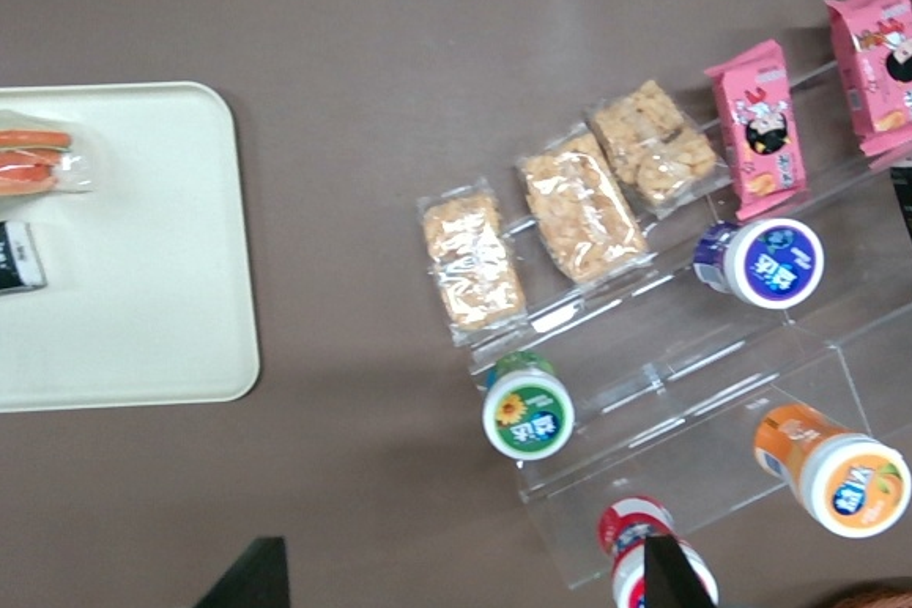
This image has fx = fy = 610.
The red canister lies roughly twenty-one centimetres from the fingertips.
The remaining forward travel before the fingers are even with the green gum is twenty-two centimetres.
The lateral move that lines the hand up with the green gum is two centimetres to the right.
